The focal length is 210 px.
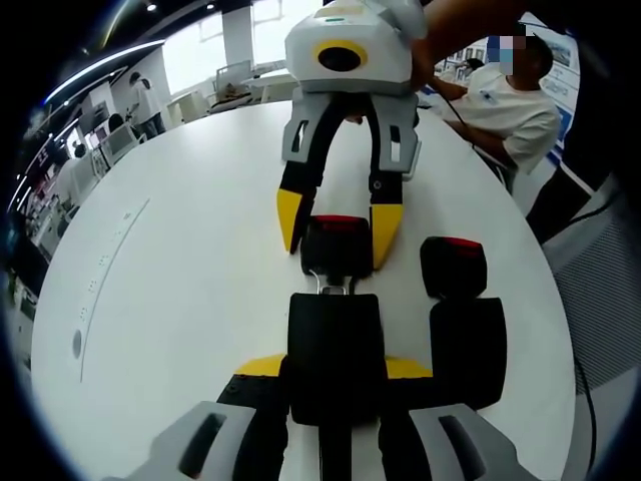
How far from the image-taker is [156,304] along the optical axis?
0.14m

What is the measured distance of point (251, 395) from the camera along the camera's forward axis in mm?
68

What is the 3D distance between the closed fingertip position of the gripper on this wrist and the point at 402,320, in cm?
5.5

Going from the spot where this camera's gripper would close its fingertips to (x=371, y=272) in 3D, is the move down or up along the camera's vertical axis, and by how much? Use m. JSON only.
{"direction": "up", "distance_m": 0.048}

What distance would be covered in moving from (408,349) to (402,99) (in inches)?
7.02

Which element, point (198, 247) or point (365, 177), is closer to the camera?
point (198, 247)

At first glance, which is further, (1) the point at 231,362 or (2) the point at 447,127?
(2) the point at 447,127

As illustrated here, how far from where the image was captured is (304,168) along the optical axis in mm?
147

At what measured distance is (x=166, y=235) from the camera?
19.0 centimetres

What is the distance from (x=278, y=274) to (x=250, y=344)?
0.191ft

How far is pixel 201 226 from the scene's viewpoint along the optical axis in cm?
19.4

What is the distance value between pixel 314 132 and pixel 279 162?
13.6 centimetres

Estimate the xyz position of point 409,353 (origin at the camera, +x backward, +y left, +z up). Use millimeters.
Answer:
(-126, -52, -64)

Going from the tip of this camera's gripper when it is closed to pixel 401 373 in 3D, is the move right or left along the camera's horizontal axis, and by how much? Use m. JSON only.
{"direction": "right", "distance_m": 0.029}

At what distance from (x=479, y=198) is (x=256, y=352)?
299mm

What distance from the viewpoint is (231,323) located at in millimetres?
138

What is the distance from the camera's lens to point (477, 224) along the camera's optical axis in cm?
19.4

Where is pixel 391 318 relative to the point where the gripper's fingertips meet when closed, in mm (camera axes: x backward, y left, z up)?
(-25, -39, 17)

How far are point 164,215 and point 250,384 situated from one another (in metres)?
0.25

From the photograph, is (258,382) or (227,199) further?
(227,199)

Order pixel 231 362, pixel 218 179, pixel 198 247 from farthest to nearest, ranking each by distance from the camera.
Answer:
pixel 218 179 → pixel 198 247 → pixel 231 362

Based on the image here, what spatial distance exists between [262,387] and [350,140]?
0.33m

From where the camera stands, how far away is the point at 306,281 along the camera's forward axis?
158 mm

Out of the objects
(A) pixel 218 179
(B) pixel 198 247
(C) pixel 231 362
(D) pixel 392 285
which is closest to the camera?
(C) pixel 231 362

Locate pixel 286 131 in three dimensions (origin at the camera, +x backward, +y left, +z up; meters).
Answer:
(-0.143, 0.035, 0.100)

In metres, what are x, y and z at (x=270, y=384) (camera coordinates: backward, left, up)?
(-0.078, 0.026, -0.055)

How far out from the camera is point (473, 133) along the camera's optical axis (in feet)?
1.88
